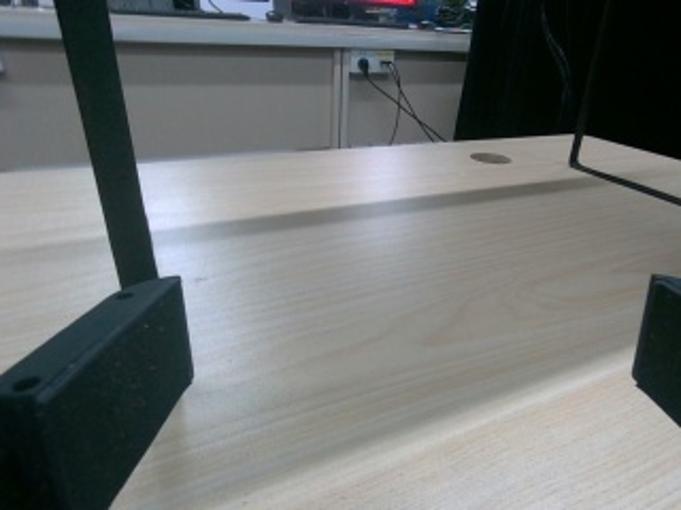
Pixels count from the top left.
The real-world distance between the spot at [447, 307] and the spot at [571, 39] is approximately 4.4 ft.
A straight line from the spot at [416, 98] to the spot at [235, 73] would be 2.2 ft long.
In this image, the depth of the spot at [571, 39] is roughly 4.2 ft.
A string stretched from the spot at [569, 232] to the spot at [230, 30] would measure 4.6 ft.
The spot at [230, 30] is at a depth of 4.8 ft.
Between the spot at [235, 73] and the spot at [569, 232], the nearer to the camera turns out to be the spot at [569, 232].
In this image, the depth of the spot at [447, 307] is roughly 0.8 ft.
